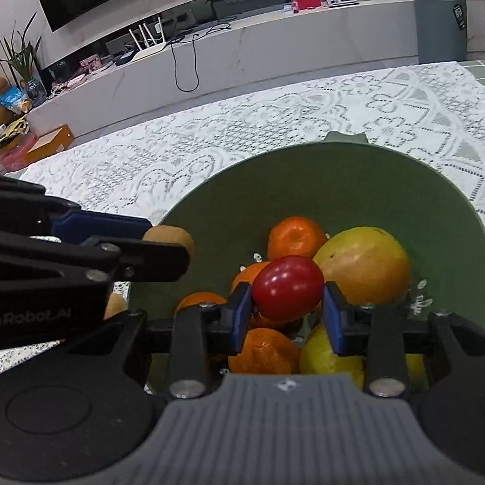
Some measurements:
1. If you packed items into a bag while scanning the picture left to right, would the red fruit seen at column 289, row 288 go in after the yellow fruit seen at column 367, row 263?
no
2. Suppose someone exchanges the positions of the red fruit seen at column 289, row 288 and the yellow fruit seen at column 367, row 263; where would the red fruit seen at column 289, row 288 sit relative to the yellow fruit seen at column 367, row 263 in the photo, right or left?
right
